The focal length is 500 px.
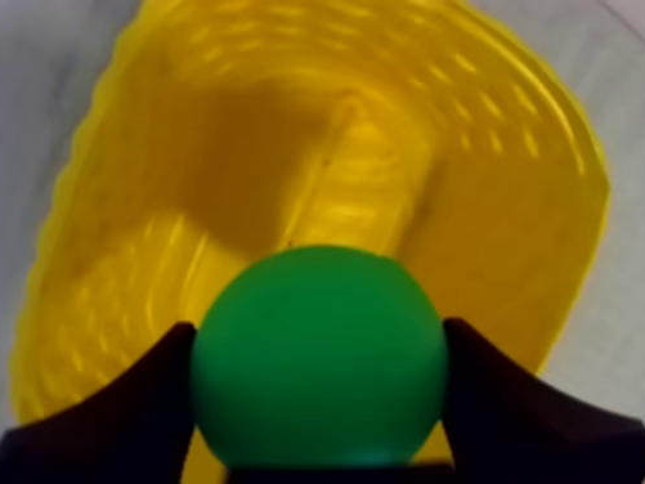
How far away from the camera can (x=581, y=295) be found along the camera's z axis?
295 mm

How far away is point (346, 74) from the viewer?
242 mm

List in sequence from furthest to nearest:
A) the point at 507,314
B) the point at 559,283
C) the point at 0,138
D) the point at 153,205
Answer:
the point at 0,138
the point at 153,205
the point at 507,314
the point at 559,283

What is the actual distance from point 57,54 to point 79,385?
18.4 centimetres

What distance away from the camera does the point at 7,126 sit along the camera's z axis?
0.798 ft

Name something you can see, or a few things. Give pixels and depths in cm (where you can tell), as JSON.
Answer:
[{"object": "pear", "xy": [321, 357]}, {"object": "basket", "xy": [265, 169], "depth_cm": 25.2}]

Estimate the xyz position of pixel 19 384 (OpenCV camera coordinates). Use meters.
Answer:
(-0.107, 0.051, 0.148)

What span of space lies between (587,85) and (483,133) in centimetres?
11.6

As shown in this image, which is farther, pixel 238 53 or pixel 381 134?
pixel 381 134

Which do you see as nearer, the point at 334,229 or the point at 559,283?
the point at 559,283

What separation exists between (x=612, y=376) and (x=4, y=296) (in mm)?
413

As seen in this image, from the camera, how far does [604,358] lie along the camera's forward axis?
12.00 inches

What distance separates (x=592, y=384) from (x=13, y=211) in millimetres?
397

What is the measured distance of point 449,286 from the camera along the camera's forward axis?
0.238 meters

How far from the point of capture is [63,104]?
0.245 m

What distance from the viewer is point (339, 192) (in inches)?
10.25

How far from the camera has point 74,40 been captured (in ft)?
0.785

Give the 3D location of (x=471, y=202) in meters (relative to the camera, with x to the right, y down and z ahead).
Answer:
(0.074, -0.019, 0.238)
